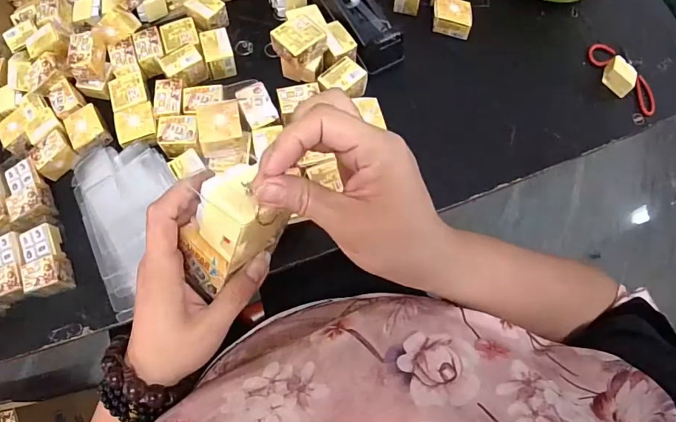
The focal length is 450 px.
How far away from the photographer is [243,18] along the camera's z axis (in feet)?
1.981

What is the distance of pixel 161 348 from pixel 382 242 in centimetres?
15.1

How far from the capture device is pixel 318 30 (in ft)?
1.643

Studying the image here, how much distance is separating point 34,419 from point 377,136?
0.765 metres

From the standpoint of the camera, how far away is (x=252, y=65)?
0.571 m

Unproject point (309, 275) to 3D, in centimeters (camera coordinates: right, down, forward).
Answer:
(-3.4, 7.8, 54.8)

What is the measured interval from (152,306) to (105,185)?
0.942 feet

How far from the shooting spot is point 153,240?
0.849ft

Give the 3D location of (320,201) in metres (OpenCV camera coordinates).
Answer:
(-0.010, -0.005, 0.247)

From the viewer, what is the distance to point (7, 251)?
1.435 feet

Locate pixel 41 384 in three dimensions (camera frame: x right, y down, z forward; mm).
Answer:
(-853, 515, 1053)

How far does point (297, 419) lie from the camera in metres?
0.232

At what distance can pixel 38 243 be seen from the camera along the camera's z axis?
17.52 inches

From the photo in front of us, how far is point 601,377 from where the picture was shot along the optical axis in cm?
21.0

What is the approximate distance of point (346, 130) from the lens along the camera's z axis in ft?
0.761
